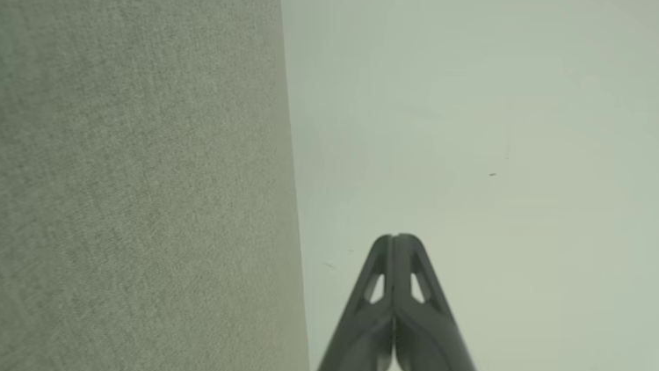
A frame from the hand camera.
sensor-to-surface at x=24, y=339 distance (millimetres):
125
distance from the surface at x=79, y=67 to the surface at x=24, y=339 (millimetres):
78
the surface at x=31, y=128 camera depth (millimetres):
121
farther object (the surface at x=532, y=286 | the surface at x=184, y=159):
surface at x=532, y=286
